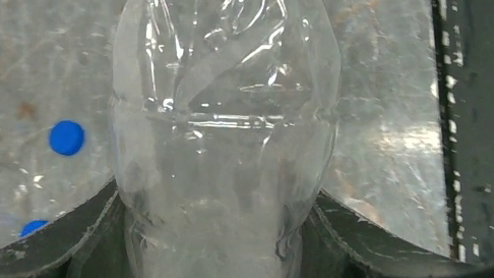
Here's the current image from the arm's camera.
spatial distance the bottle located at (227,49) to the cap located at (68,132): 32.7 centimeters.
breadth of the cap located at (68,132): 3.1 centimeters.
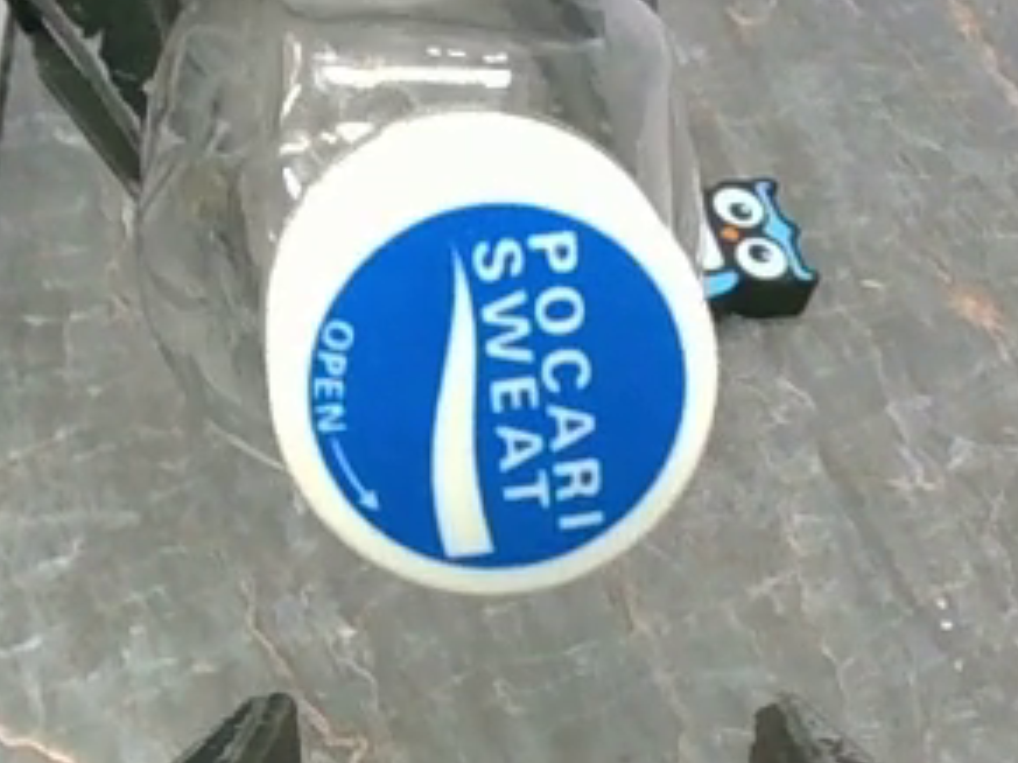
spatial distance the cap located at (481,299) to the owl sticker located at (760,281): 41.4 centimeters.
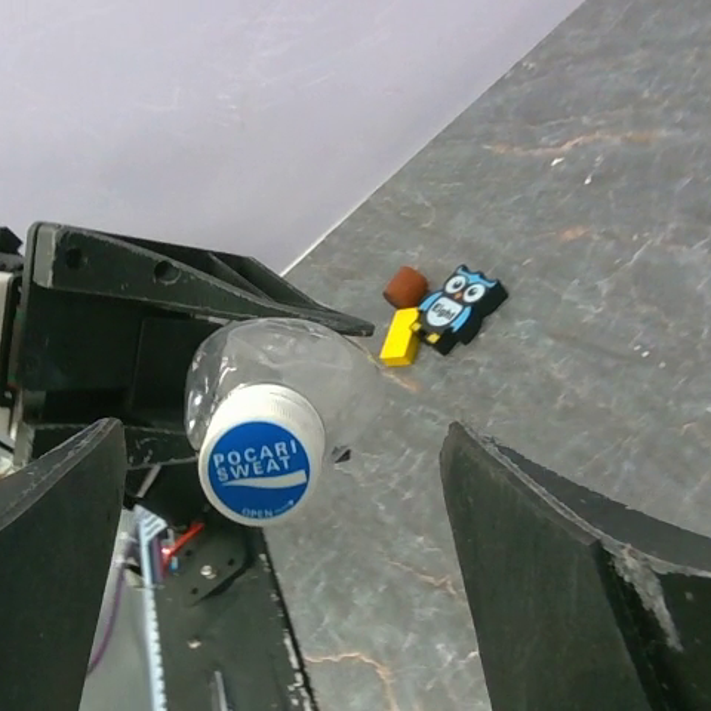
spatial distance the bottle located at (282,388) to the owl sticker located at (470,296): 35.4 centimeters.
